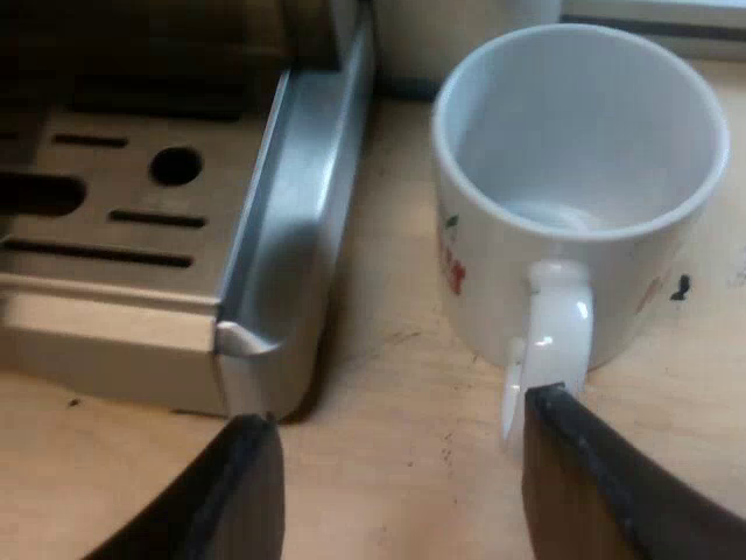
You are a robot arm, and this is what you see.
A ruler laid along the white mug at pixel (571, 175) would read about 4.7 inches.
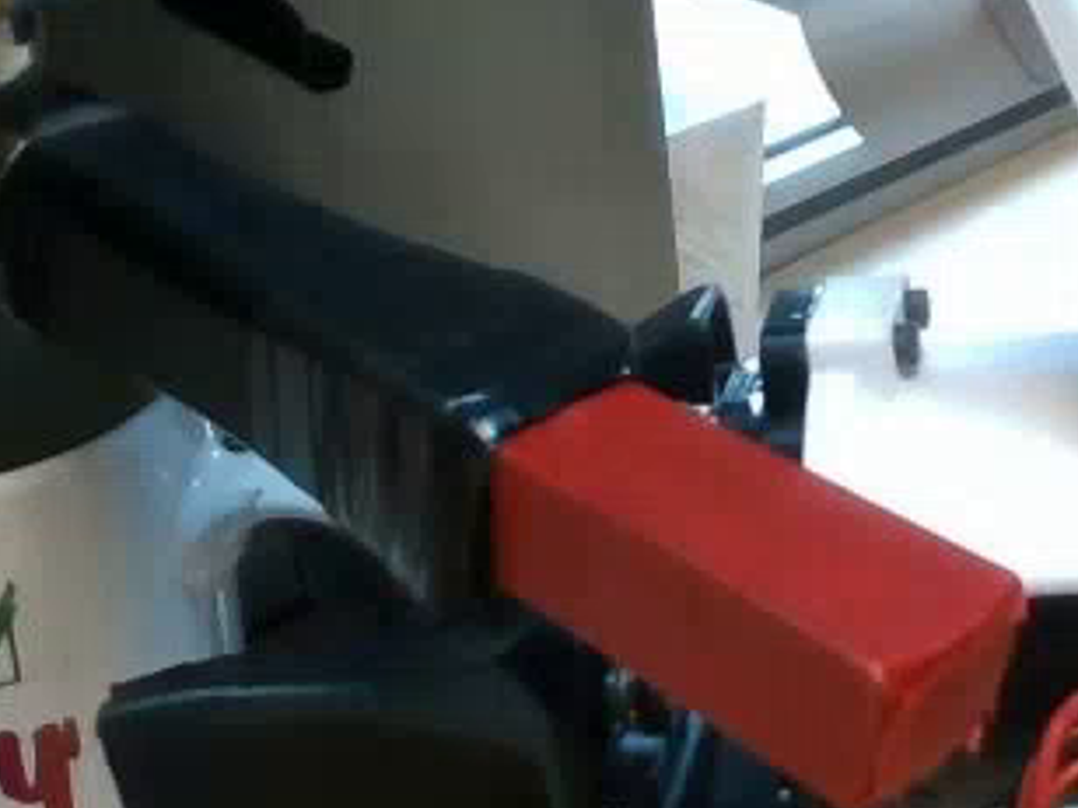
A ruler laid along the red block at pixel (754, 585) would read about 1.9 inches.
